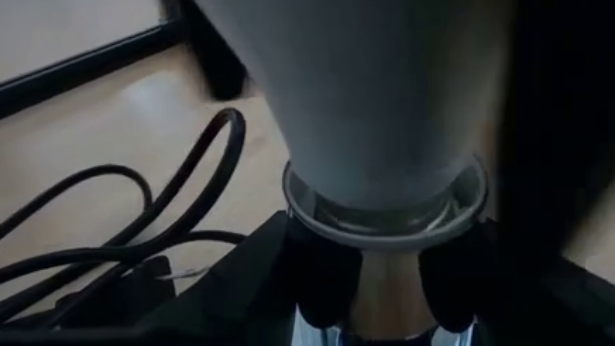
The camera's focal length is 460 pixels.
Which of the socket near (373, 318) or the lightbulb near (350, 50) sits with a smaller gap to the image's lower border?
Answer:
the socket
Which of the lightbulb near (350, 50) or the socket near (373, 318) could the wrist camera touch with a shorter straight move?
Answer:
the lightbulb
